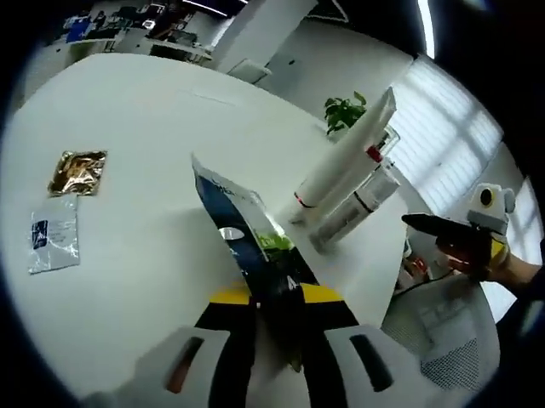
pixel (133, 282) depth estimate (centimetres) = 8.3
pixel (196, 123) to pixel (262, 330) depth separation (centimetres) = 15.1
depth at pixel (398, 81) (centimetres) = 161.7
